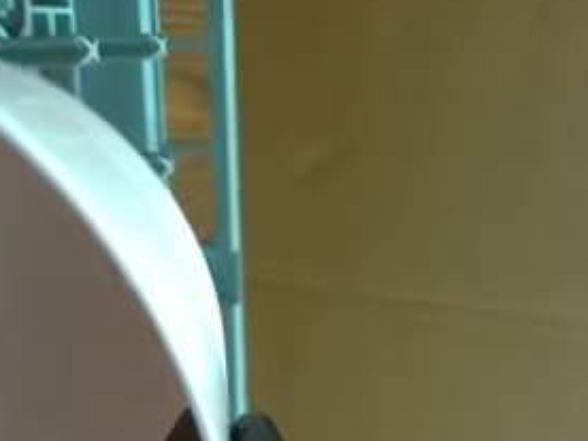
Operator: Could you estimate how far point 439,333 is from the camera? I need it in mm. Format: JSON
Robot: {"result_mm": 550}
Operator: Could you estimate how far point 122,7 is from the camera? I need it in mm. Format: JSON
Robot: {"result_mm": 332}
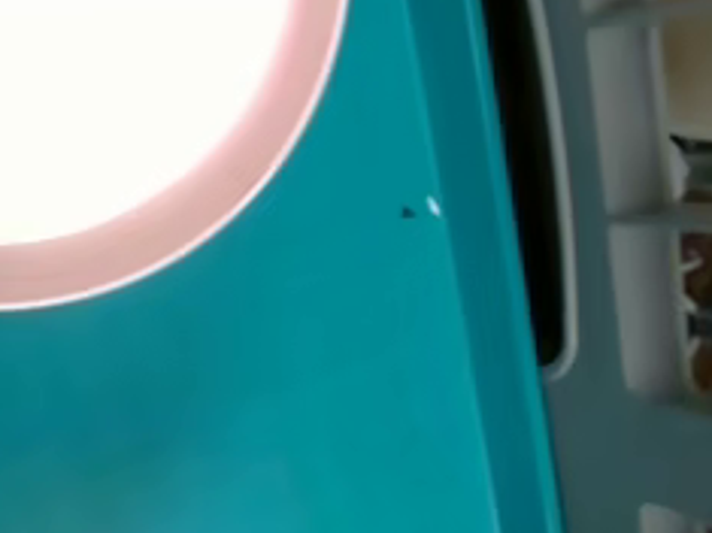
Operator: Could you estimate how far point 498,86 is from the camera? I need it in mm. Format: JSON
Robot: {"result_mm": 309}
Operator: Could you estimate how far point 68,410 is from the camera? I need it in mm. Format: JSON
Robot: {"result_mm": 271}
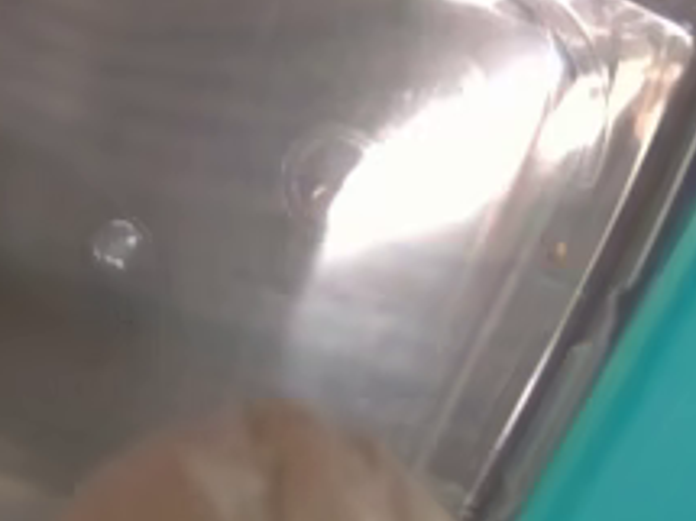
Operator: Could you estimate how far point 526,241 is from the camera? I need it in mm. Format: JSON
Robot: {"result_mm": 211}
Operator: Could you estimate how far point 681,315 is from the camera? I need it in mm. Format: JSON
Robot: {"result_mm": 220}
